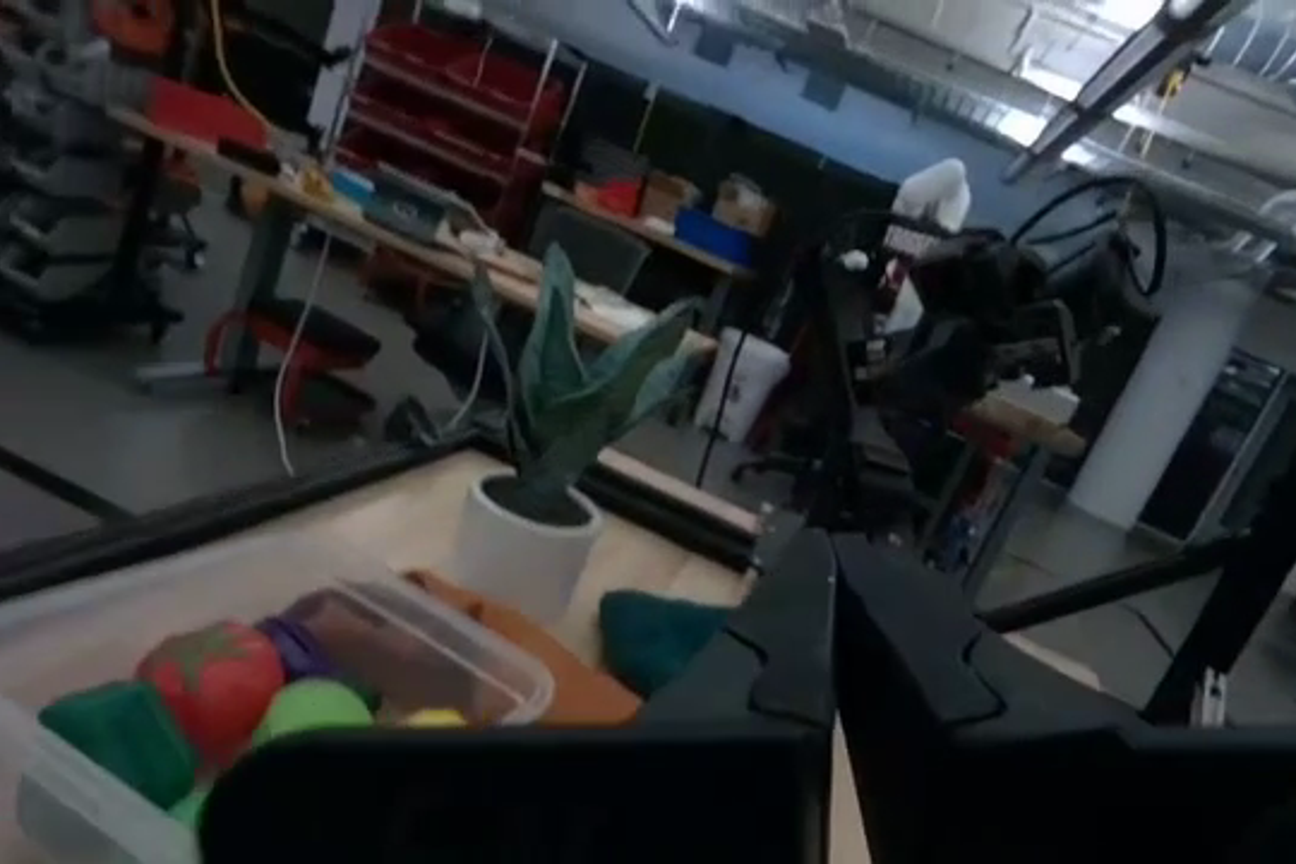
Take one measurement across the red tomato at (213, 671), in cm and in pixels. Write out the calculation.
Physical size ≈ 5.1 cm
Opposite edges: (183, 633), (255, 723)
Size in the image = sqrt((255 - 183)^2 + (723 - 633)^2) = 115 px
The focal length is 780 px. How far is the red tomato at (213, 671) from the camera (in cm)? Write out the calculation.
Depth = focal length * physical size / size in the image = 780 * 5.1 / 115 = 34.6 cm
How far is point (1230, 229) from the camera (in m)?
4.764
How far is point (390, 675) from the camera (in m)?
0.401
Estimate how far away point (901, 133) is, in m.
5.001
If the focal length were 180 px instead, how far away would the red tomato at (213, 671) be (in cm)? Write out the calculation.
Depth = focal length * physical size / size in the image = 180 * 5.1 / 115 = 8.0 cm
